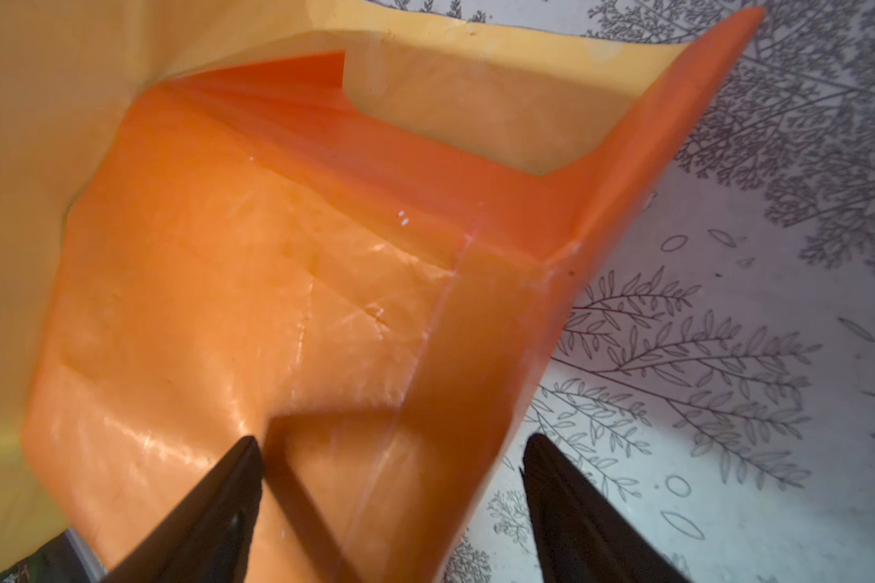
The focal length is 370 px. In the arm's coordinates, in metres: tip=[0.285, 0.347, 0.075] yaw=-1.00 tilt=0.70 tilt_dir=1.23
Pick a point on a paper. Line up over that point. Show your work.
Paper: at (247, 300)
Going straight down, the gripper lands at: (390, 458)
Offset right in the picture ≈ -0.030 m
Offset up in the picture ≈ 0.038 m
Picture right, in the arm's axes = (cos(yaw), sin(yaw)) = (cos(-1.00), sin(-1.00)) = (0.540, -0.841)
Picture up, in the arm's axes = (-sin(yaw), cos(yaw)) = (0.841, 0.540)
Move = offset right × picture right + offset up × picture up = -0.030 × (0.540, -0.841) + 0.038 × (0.841, 0.540) = (0.016, 0.046) m
Goal = tip + move = (0.285, 0.347) + (0.016, 0.046) = (0.301, 0.393) m
Length of the move = √(0.016² + 0.046²) = 0.049 m
Lined up to begin with (within 0.02 m)? 0.049 ≥ 0.02, so no
